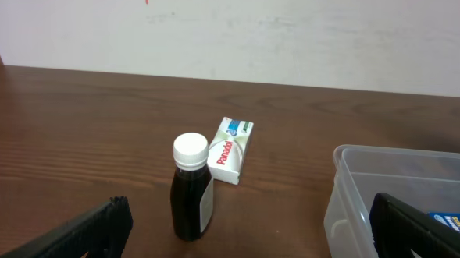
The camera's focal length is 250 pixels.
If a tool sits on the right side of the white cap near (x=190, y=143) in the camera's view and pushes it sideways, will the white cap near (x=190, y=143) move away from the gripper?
yes
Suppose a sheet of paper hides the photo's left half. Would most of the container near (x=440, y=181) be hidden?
no
